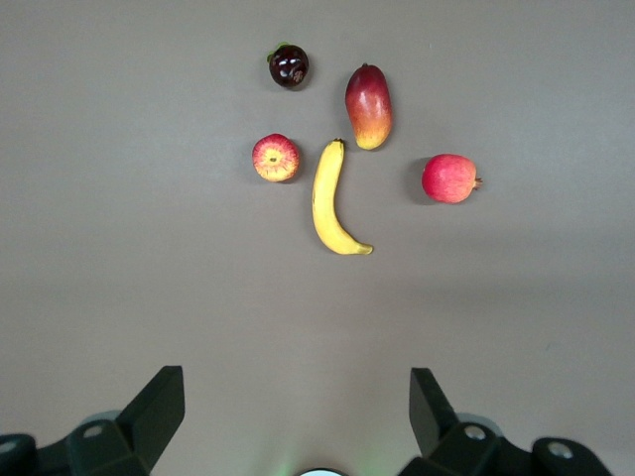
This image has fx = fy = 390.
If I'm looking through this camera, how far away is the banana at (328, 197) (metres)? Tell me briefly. The z-distance from the camera to the banana at (328, 197) is 0.613m.
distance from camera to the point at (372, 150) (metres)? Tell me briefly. The distance between the lens and the point at (372, 150) is 0.627m.
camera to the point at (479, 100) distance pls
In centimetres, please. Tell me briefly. In camera coordinates, the point at (479, 100) has a depth of 60.1cm.
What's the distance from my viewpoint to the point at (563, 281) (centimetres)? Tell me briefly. In this image, the depth of the point at (563, 281) is roughly 63.4cm.
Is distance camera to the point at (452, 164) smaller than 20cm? no
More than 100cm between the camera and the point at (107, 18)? no
